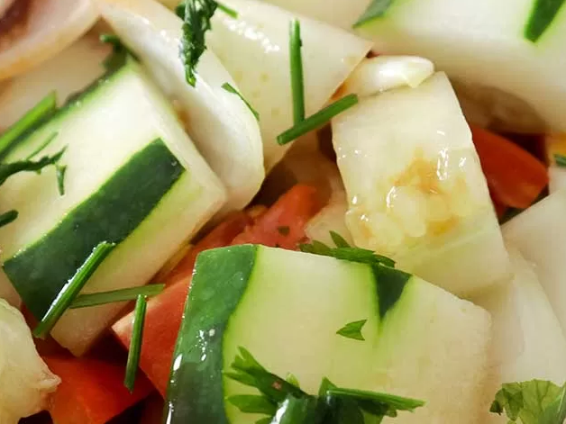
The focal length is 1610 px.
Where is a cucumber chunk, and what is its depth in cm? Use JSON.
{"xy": [316, 352], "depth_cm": 16.2}
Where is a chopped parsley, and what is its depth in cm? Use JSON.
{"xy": [312, 410], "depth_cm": 15.7}
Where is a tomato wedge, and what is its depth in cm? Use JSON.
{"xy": [179, 276], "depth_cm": 17.8}
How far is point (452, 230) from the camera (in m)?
0.174
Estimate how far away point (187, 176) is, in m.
0.175
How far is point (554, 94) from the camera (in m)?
0.189
